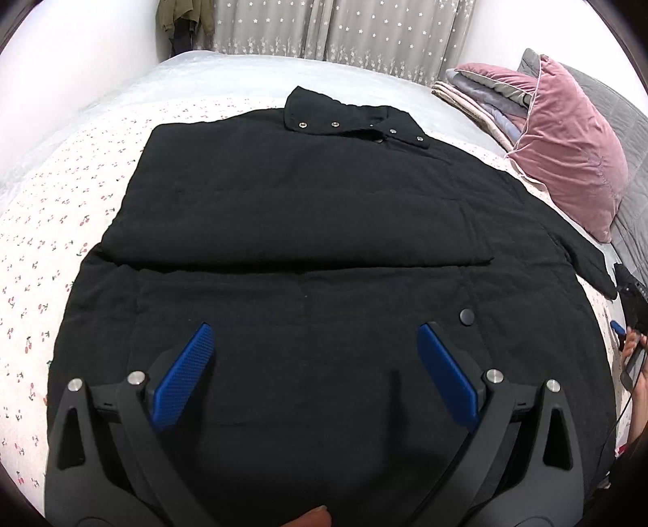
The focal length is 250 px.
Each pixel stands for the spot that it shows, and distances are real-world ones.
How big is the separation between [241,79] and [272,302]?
2.276 feet

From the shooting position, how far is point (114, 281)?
0.133m

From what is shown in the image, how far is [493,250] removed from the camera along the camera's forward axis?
0.230m

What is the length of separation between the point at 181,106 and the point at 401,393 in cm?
55.8

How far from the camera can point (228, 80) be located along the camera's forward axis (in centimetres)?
53.2

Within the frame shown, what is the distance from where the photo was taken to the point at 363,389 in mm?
126

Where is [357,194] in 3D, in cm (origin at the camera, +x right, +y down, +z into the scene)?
(3.7, -5.9, 21.5)

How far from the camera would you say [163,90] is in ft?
1.555

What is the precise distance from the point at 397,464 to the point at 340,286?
0.123m

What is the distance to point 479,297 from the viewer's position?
0.185 metres

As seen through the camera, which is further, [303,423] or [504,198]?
[504,198]

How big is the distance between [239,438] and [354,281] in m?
0.126

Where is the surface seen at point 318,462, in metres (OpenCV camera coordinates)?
(0.002, 0.104, 0.096)

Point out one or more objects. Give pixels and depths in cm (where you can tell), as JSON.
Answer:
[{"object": "large black padded jacket", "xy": [308, 226], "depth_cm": 18.3}, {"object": "hanging olive garment", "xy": [177, 8]}, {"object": "pink velvet pillow", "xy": [567, 153]}, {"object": "cherry-print bed cover", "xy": [52, 226]}]

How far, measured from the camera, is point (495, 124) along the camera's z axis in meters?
0.641

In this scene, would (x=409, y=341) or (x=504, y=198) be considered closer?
(x=409, y=341)

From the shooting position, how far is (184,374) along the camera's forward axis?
0.079 m
